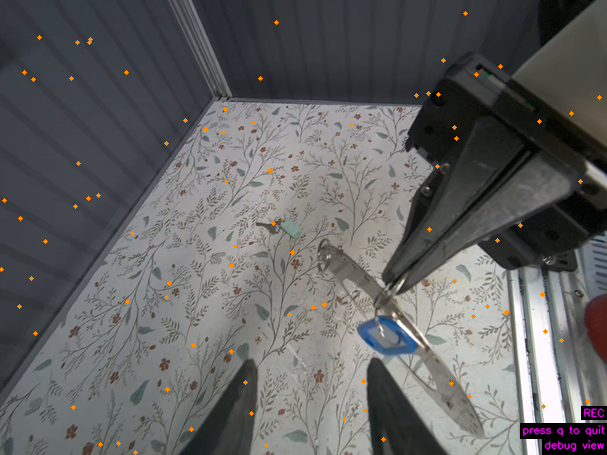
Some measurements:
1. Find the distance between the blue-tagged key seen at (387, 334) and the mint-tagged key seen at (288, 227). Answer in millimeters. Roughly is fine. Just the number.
356
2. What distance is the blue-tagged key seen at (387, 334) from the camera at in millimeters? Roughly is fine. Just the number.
130
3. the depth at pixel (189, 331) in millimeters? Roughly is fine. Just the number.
413
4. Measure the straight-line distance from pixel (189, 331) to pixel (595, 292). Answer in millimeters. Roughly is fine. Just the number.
584
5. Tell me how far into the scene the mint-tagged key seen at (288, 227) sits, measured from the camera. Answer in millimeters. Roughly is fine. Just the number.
476
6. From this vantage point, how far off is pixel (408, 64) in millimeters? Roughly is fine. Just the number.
581
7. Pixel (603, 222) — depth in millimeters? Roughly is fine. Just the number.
113
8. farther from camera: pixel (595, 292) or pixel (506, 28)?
pixel (506, 28)
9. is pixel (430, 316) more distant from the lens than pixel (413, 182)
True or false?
False.
